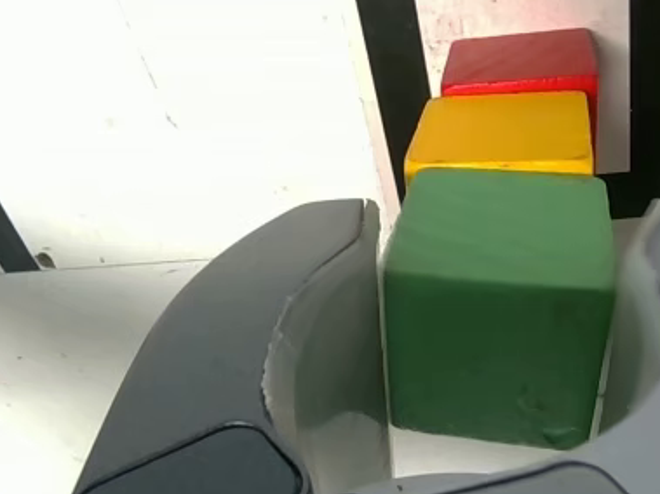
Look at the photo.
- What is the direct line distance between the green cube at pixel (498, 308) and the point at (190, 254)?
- Approximately 19.6cm
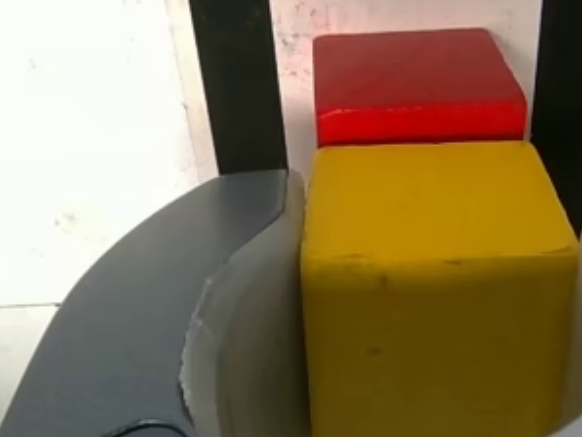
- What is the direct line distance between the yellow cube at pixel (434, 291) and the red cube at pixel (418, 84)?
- Approximately 5.9cm
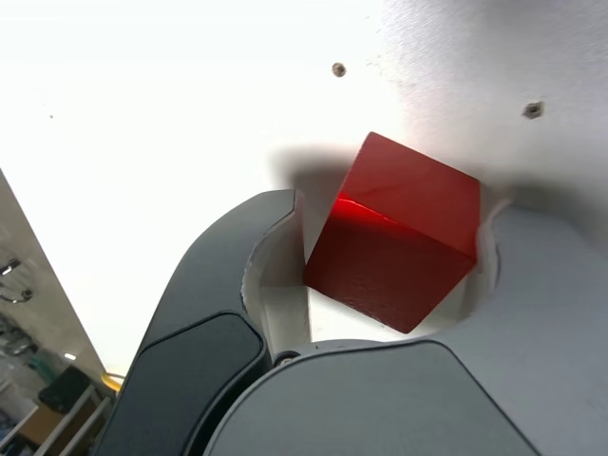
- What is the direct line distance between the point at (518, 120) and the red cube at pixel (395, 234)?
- Approximately 5.4cm
